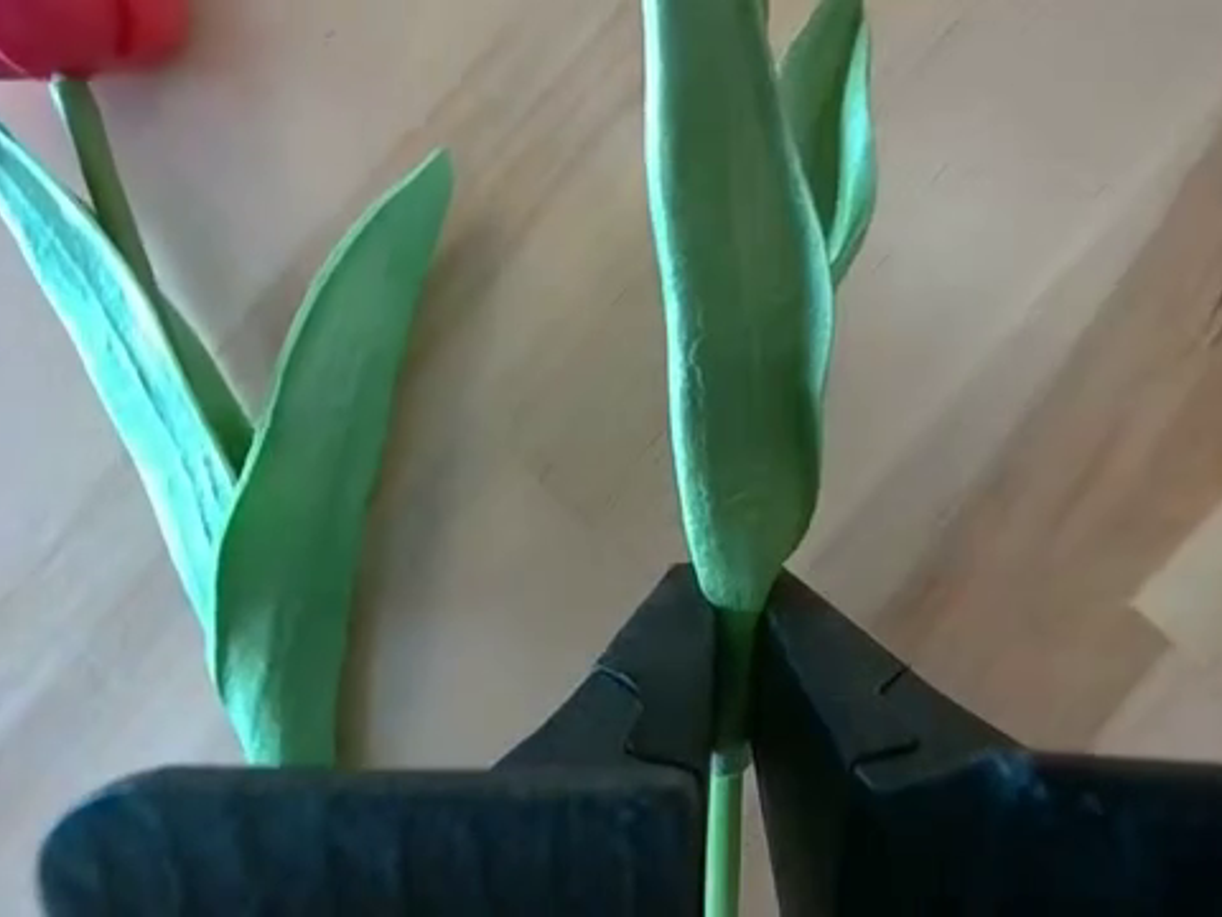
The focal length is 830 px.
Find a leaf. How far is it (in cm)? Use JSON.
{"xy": [294, 538], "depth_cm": 10.2}
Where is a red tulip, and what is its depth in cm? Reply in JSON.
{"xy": [49, 52], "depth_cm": 9.8}
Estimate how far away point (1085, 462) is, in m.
0.126
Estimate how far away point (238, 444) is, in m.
0.103
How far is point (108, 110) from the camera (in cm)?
11.4
